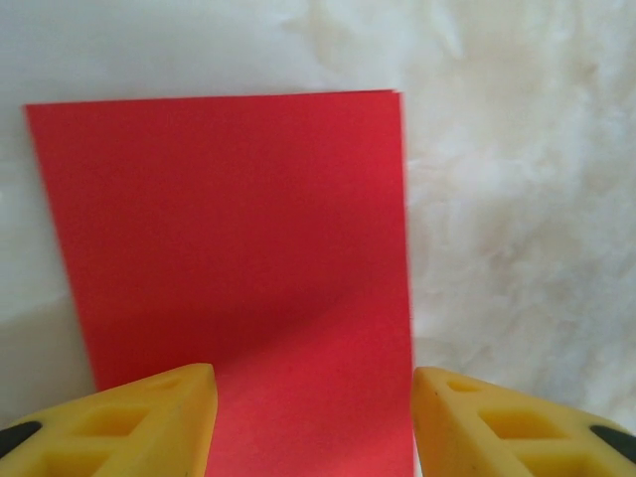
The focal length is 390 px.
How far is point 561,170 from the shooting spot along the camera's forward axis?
0.550 ft

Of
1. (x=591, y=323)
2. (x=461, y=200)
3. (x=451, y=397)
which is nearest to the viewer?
(x=451, y=397)

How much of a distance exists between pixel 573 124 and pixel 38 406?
20.9cm

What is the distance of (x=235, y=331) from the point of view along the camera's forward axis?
103 millimetres

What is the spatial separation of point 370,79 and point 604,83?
5.19 inches

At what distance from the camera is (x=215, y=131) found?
0.092 metres

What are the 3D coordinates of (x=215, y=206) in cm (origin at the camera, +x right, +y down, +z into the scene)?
(-2.3, -0.9, 9.5)

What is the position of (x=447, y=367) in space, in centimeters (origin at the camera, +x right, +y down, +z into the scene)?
(5.3, 4.9, 15.2)

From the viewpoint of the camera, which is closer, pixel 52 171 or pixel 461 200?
pixel 52 171

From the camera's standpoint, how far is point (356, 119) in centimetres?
11.1

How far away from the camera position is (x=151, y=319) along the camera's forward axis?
0.092m

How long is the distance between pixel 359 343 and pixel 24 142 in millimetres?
102

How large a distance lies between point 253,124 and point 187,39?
2.3cm

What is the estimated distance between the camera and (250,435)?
4.40 inches

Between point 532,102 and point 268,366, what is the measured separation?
137mm

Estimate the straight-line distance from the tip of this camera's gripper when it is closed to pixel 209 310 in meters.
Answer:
0.032

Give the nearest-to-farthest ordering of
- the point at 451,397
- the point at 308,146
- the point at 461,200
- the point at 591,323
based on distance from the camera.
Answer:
the point at 451,397, the point at 308,146, the point at 461,200, the point at 591,323

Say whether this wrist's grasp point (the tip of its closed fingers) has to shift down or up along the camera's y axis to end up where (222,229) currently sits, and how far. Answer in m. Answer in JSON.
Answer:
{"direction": "up", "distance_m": 0.037}

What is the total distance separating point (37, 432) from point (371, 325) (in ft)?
0.298

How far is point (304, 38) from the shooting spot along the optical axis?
0.099 metres

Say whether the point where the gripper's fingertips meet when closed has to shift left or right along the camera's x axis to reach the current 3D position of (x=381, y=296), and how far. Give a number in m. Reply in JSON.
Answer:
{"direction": "right", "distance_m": 0.022}

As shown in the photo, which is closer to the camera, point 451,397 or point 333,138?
point 451,397

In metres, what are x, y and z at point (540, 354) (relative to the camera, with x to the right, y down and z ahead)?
(0.110, 0.054, 0.186)

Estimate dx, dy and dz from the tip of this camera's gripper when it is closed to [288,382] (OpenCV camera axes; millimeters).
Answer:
(-8, 7, 21)

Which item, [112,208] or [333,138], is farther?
[333,138]

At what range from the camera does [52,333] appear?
0.083 m

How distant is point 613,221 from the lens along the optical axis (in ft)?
0.654
